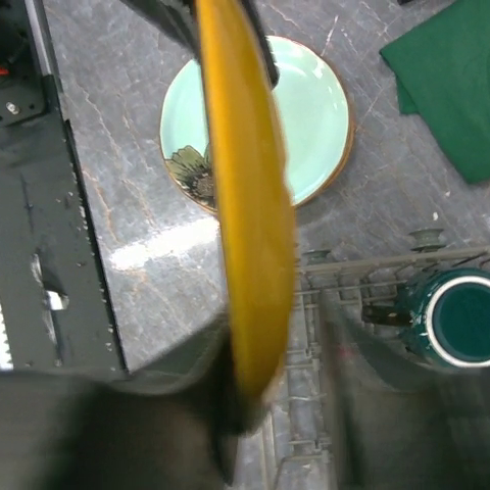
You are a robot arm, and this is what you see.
Which half of the photo would you search to find the part of the green cloth at (473, 71), right or left?

Right

Which of the image's two halves, left or right, should you print if you want the part of the green cloth at (473, 71) in the print?

Right

